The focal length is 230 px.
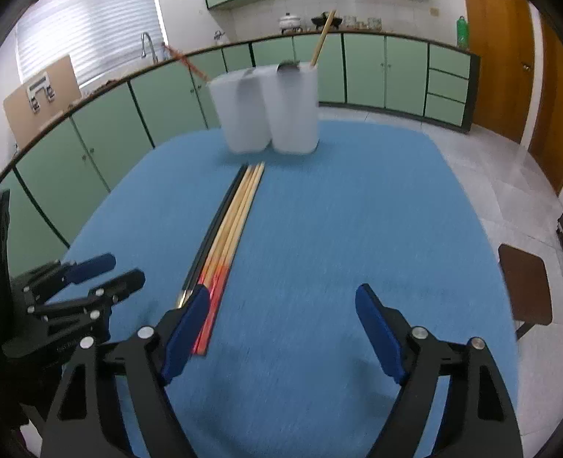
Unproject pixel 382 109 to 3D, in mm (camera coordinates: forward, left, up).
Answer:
(1665, -897, 1065)

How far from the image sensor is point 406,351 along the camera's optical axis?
6.3cm

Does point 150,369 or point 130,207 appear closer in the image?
point 150,369

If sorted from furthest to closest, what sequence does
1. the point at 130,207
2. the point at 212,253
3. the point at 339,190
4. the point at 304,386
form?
1. the point at 130,207
2. the point at 339,190
3. the point at 212,253
4. the point at 304,386

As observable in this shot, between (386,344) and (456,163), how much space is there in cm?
155.8

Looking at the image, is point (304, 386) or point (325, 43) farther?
point (325, 43)

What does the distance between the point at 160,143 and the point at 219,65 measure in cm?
87.2

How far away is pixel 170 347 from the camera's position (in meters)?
0.065

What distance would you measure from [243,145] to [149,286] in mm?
236

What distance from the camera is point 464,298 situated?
0.435ft

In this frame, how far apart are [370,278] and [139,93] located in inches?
62.03

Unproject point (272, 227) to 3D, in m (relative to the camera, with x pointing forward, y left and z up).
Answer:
(0.216, 0.008, 0.001)

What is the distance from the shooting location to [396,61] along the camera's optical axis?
1266 mm

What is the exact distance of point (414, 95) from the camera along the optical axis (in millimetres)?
1403

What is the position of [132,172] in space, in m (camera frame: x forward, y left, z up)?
(0.377, 0.303, 0.114)

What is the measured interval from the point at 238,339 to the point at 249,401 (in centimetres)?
4.7

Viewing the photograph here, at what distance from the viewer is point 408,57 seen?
3.902ft

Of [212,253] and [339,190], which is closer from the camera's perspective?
[212,253]

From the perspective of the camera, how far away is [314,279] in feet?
0.564

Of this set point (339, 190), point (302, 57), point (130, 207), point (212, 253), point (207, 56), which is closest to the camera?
point (212, 253)

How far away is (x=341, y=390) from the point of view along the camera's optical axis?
0.367 feet

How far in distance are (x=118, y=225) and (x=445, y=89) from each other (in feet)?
7.049

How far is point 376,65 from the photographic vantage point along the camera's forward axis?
138.9cm
